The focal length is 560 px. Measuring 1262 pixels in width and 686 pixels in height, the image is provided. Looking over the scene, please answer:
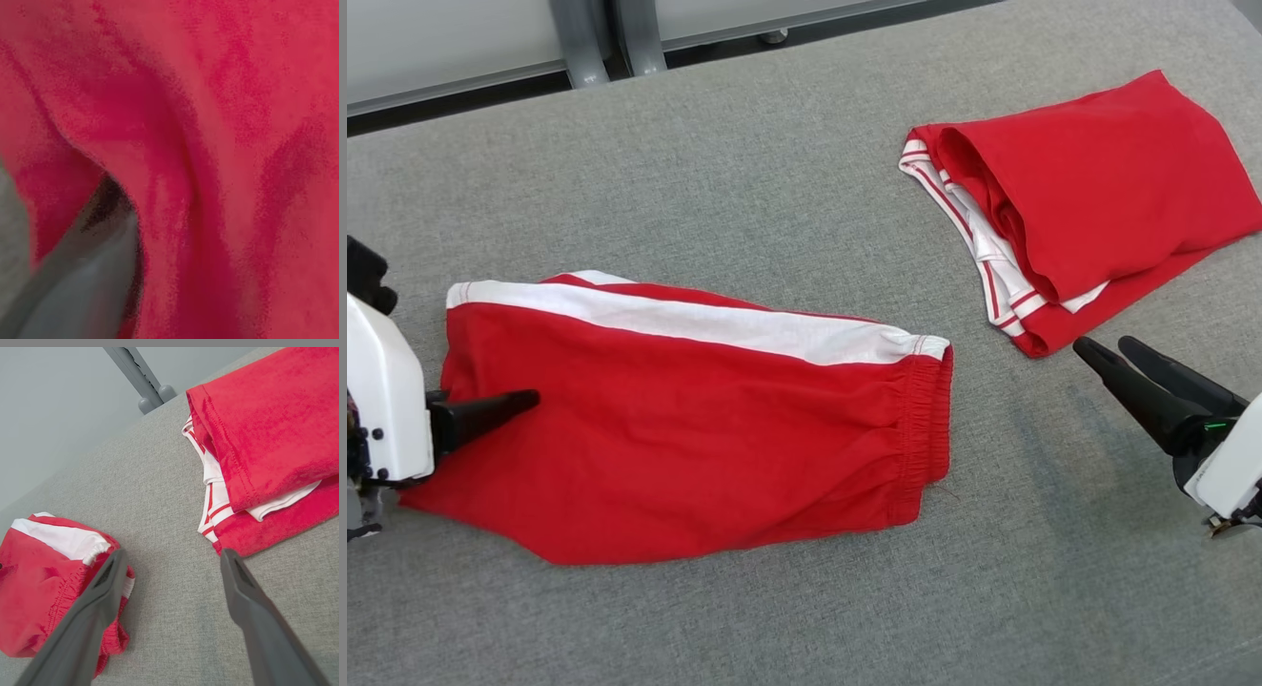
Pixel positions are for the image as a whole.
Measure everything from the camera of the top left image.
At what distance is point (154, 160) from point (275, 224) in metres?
0.03

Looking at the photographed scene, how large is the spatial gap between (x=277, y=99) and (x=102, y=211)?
0.136ft

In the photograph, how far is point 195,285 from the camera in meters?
0.11

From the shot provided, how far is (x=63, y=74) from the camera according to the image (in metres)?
0.10

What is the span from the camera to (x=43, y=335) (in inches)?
2.92

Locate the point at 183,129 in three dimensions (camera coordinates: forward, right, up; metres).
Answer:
(0.102, 0.002, 0.007)

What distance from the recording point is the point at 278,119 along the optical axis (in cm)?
11.3

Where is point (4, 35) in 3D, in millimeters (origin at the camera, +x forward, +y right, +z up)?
(100, -27, 23)

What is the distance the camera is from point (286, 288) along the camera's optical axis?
11.4 centimetres

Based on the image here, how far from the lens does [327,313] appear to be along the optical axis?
0.12 metres

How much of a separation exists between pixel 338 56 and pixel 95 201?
0.06 metres

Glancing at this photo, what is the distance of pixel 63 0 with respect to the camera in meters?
0.10

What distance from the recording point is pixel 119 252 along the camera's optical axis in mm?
88

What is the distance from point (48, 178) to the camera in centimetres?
10.6

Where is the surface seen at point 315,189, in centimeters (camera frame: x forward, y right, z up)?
(11.5, 3.0, -0.4)
